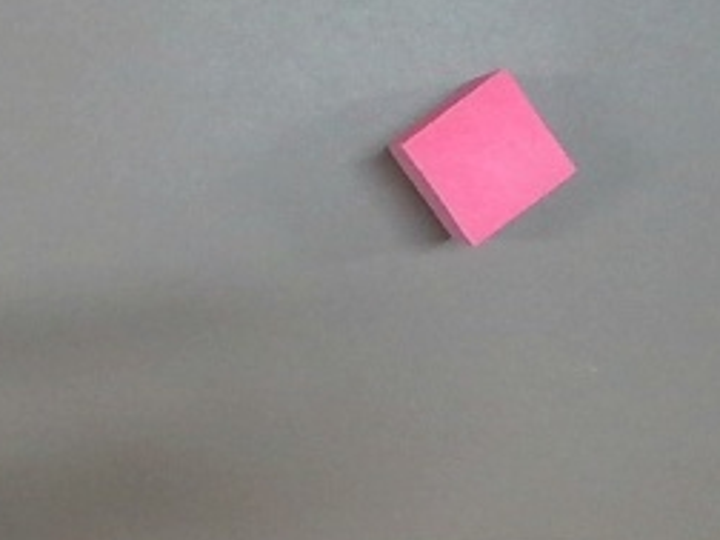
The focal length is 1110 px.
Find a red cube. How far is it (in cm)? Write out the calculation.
Position in the image: (487, 155)
Endpoints: (425, 201), (540, 116)
Apparent size = sqrt((540 - 425)^2 + (201 - 116)^2) = 143 px
Actual size: about 6.5 cm
Distance from the camera = focal length * actual size / apparent size = 1110 * 6.5 / 143 = 50.5 cm
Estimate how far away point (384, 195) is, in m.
0.567
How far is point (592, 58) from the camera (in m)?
0.556
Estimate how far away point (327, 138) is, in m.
0.563
